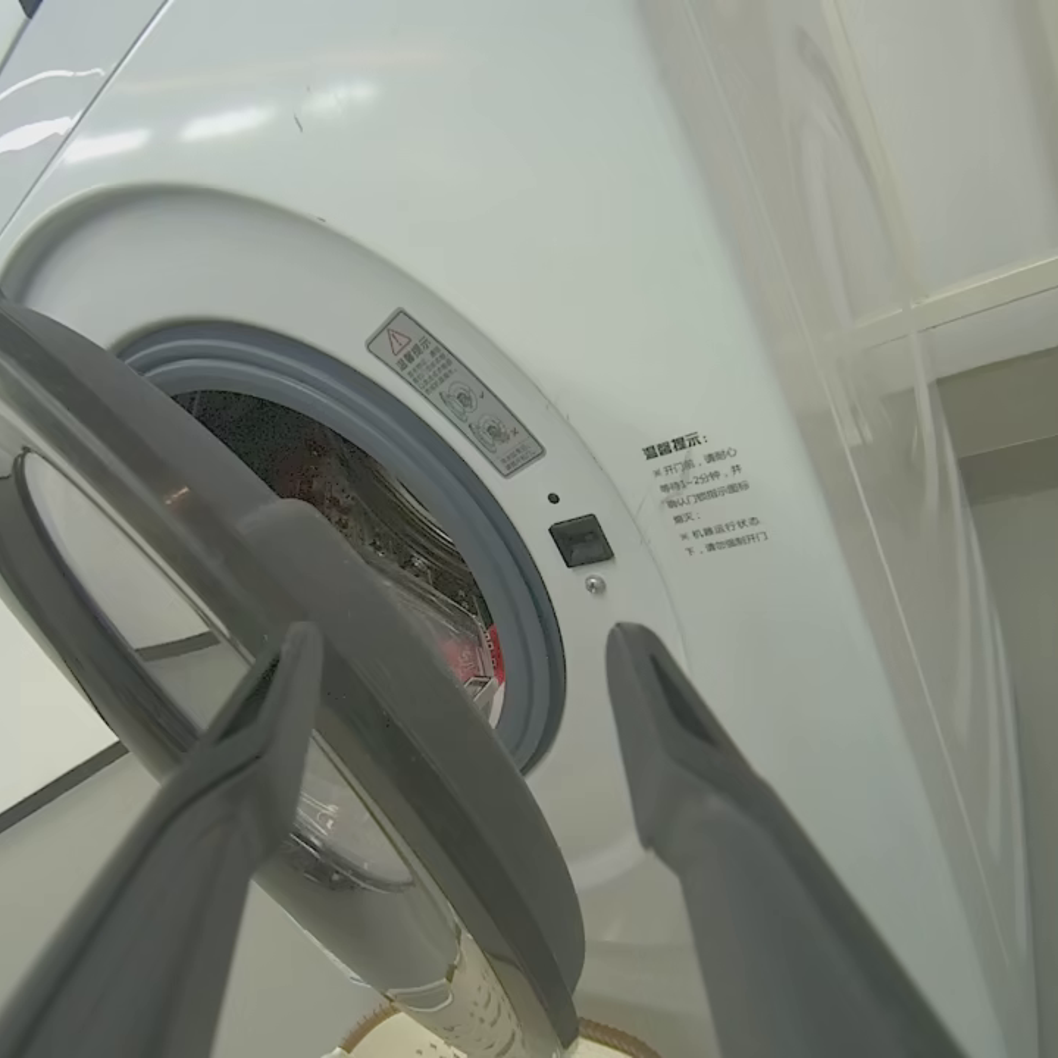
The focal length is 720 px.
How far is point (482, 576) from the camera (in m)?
0.323
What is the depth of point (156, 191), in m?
0.272
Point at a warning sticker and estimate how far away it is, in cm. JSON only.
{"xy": [415, 354], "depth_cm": 27.4}
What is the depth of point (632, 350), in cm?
21.3
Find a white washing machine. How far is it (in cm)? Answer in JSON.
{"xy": [434, 229], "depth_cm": 22.2}
